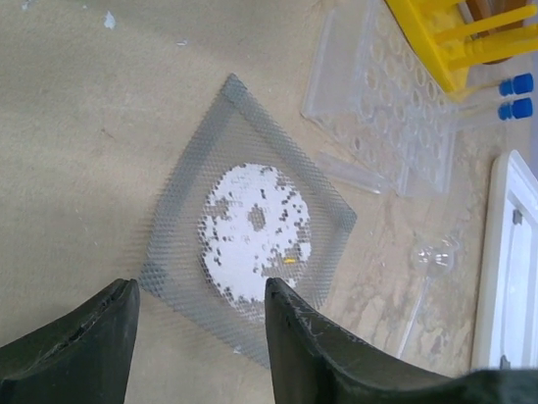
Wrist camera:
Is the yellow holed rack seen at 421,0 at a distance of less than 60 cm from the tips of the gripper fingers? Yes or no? yes
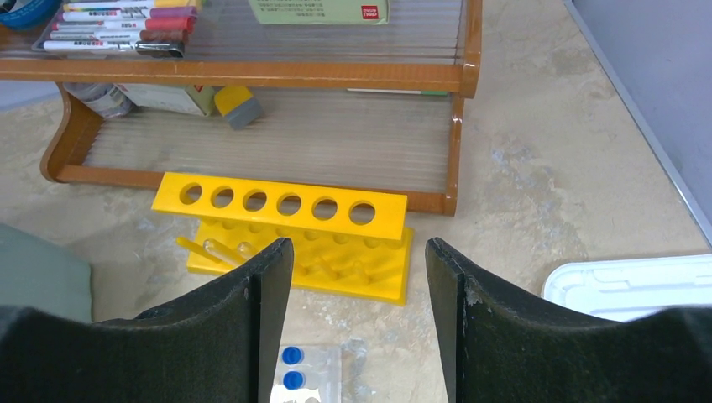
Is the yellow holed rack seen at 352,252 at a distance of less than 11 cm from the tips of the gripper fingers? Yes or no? no
